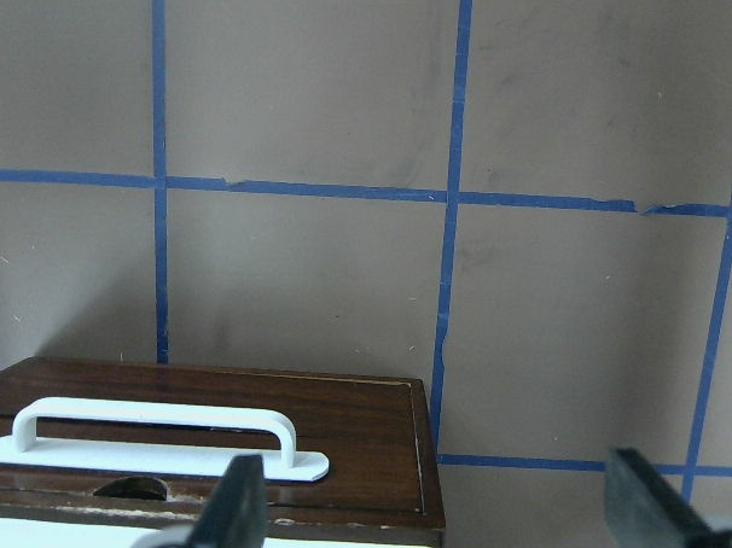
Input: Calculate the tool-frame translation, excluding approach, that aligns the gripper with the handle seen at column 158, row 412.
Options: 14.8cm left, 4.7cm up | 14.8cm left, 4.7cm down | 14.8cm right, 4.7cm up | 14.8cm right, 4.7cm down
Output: 14.8cm left, 4.7cm down
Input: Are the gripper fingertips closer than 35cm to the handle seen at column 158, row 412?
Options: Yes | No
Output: Yes
